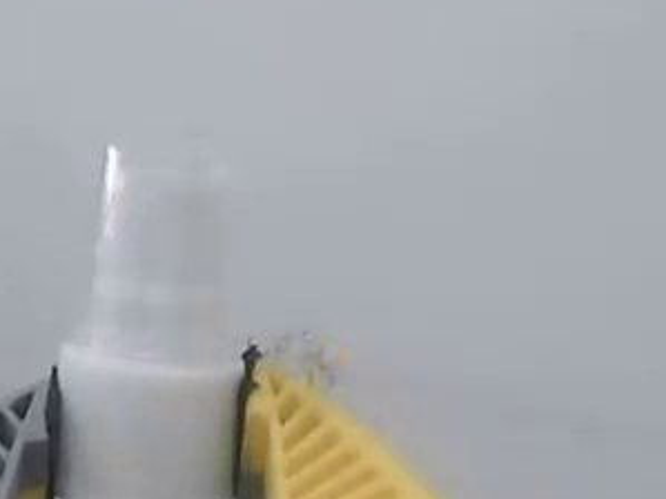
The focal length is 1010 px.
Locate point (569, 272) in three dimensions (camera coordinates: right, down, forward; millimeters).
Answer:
(120, 12, 547)

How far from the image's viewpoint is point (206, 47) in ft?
2.158

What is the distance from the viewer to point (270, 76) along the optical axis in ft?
2.084

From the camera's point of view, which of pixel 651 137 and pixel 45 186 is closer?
pixel 651 137

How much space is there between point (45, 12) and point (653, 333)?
0.469 metres

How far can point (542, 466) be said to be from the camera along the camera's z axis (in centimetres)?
55.6

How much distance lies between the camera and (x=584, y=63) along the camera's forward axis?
543mm

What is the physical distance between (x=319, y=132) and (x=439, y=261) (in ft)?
0.357

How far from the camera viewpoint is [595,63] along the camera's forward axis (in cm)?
54.0

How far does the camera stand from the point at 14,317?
0.746 m

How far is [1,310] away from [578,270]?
1.415 feet

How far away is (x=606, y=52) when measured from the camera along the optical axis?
53.7cm

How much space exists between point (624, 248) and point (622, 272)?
0.040 ft

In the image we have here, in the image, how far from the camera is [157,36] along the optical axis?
677 millimetres

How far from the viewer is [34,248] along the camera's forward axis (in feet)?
2.413

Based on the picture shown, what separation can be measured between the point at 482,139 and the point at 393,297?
0.338ft

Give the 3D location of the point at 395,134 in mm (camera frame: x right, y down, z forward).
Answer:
(36, -66, 595)

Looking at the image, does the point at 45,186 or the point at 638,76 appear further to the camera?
the point at 45,186

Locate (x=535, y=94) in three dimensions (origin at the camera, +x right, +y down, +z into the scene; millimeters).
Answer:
(106, -82, 555)

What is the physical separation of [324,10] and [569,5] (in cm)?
14.6

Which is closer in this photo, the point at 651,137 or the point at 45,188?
the point at 651,137
